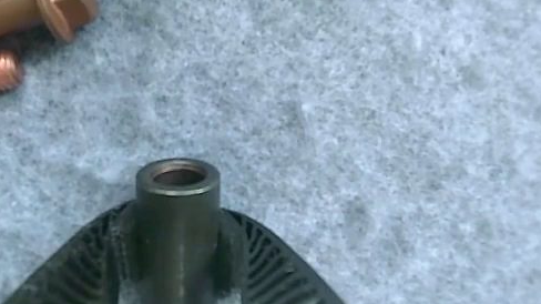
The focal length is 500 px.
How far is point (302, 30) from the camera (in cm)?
13.4
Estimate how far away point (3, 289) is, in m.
0.130
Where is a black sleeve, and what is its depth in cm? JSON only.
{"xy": [175, 243], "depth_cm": 10.5}
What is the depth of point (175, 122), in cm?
13.2
